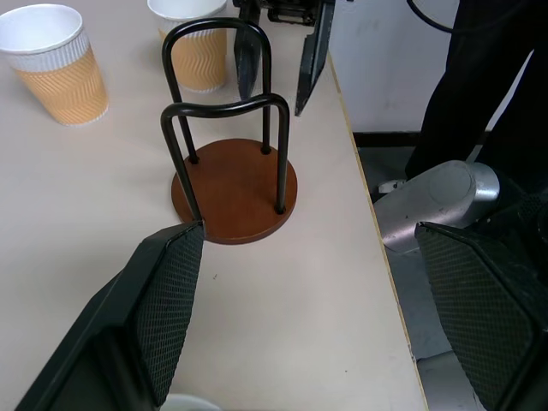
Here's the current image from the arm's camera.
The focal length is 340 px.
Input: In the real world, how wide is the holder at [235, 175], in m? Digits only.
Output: 0.067
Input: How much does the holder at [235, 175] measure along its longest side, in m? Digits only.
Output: 0.153
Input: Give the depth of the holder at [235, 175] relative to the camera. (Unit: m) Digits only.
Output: 0.290
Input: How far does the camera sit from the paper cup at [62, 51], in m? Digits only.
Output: 0.270
